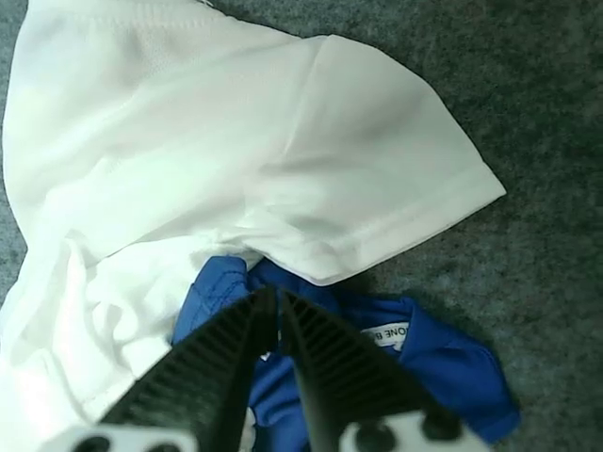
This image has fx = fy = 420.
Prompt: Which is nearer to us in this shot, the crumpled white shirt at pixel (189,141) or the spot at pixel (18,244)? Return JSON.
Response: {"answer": "crumpled white shirt at pixel (189,141)"}

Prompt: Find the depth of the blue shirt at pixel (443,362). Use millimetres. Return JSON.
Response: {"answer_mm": 202}

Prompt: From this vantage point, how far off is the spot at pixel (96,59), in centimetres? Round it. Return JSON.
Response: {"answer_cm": 17}

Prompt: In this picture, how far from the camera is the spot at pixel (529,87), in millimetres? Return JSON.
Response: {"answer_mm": 181}

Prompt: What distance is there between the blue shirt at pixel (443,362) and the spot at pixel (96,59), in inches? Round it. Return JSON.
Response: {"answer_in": 8}

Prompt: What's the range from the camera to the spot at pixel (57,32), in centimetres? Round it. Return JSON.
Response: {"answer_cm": 16}

